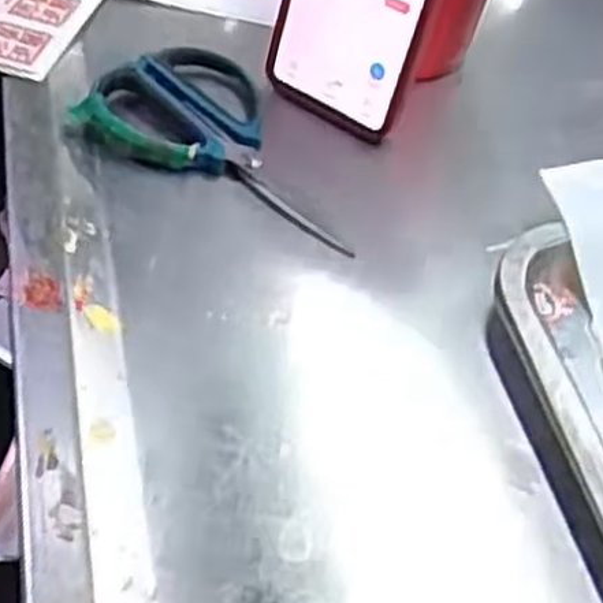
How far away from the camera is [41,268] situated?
44.4 cm

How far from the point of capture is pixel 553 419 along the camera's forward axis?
0.40m

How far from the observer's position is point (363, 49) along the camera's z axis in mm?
516

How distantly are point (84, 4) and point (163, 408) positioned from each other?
29.1 cm

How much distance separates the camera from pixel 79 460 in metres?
0.38

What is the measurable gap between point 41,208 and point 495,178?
0.778 feet

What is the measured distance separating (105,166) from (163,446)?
17.2 centimetres

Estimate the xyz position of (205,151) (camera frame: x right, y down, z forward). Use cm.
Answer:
(-4.8, -7.5, 50.1)

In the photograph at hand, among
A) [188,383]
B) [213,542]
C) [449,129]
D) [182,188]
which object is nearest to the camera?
[213,542]

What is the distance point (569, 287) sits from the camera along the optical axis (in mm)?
464

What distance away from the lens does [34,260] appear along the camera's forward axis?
0.45m

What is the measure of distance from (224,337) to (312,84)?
0.17 metres

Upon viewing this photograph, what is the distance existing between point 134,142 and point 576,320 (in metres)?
0.23

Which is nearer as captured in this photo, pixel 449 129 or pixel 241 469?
pixel 241 469

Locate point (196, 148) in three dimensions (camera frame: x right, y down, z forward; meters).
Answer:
(-0.053, -0.076, 0.500)

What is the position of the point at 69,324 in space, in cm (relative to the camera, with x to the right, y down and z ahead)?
(-9.9, 1.0, 42.9)

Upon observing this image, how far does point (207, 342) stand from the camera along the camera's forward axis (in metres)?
0.43

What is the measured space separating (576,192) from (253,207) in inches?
6.24

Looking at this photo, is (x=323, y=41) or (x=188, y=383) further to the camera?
(x=323, y=41)

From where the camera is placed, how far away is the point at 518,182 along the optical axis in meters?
0.54

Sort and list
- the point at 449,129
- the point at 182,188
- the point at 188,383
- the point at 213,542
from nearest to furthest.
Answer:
the point at 213,542 < the point at 188,383 < the point at 182,188 < the point at 449,129

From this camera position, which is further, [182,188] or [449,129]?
[449,129]

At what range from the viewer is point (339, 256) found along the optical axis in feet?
1.55
